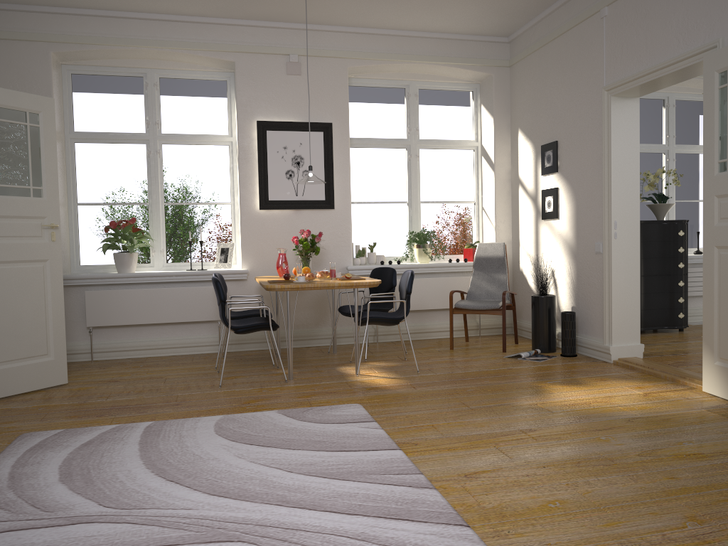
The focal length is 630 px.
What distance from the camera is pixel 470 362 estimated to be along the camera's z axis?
5348 millimetres

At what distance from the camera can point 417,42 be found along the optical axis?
6.55 metres

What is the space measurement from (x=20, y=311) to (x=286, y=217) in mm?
2526

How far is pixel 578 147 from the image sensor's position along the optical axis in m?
5.59

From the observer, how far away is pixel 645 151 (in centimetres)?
775

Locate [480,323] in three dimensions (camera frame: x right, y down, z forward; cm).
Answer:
(100, 54, 684)

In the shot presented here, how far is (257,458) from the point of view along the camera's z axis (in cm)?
303

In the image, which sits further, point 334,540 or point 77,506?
point 77,506

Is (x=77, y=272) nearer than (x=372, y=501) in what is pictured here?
No

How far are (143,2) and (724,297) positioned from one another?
5.22m

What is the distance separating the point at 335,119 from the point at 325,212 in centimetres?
94

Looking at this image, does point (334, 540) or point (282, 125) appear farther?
point (282, 125)

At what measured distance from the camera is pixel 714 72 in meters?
3.93

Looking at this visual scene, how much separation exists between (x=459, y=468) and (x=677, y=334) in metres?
4.68

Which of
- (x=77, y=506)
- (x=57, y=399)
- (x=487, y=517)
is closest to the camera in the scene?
(x=487, y=517)

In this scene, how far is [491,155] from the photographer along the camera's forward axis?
6.89 meters

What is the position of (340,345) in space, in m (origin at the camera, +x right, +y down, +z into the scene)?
(-0.49, 0.73, 6.45)

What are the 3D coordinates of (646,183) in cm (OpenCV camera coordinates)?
(319, -111, 780)

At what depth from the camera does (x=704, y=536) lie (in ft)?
7.10

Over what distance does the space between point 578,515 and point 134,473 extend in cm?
194

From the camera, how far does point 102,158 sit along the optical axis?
6.20 meters

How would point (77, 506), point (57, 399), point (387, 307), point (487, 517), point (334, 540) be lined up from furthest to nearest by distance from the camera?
1. point (387, 307)
2. point (57, 399)
3. point (77, 506)
4. point (487, 517)
5. point (334, 540)

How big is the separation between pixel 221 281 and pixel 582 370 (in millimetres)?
3162
